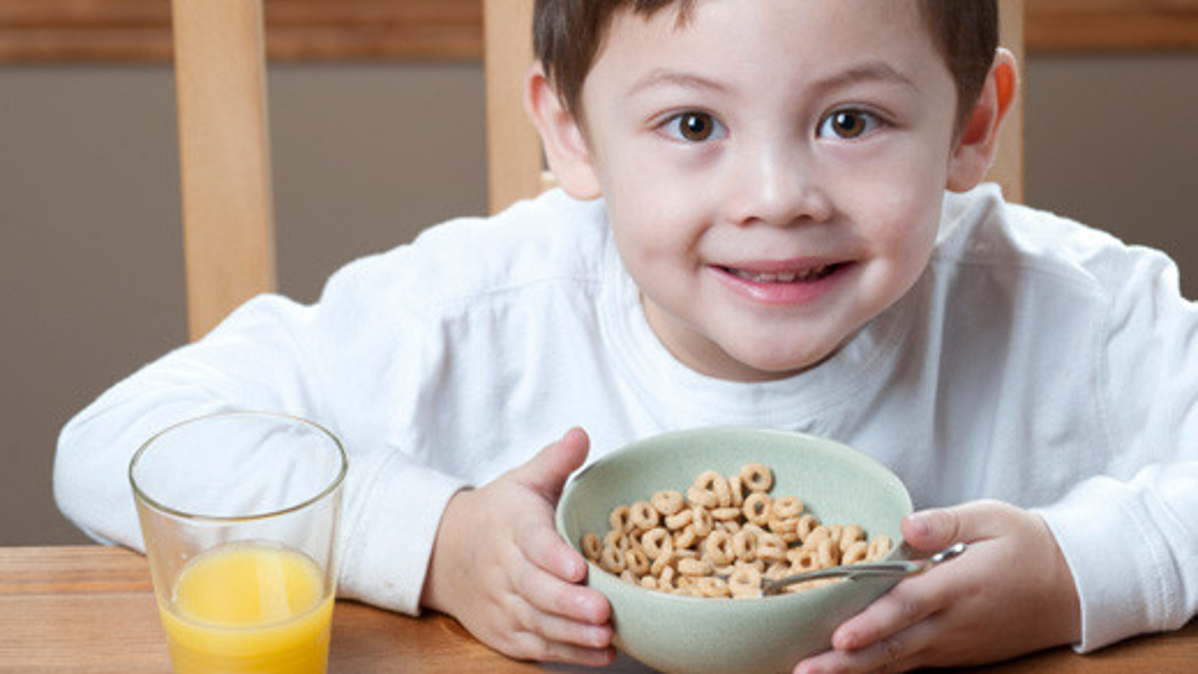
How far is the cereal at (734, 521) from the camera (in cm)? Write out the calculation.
Edge pixels: (574, 543), (895, 548)
True size ≈ 9.8 cm
Size in the image = √((895 - 574)² + (548 - 543)²) = 321 px
Focal length ≈ 3080 px
Distance from the camera = focal length × true size / size in the image = 3080 × 9.8 / 321 = 94.0 cm
